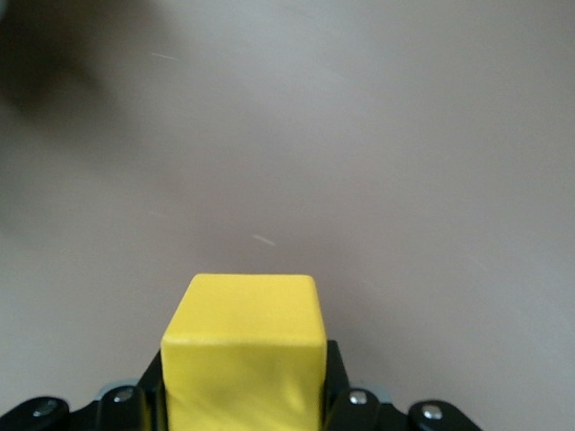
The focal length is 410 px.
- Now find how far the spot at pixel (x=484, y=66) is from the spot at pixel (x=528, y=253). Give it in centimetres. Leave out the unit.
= 16.6
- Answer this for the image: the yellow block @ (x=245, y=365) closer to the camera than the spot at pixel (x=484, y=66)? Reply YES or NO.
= YES
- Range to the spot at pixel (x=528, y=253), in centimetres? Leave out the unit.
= 35.8
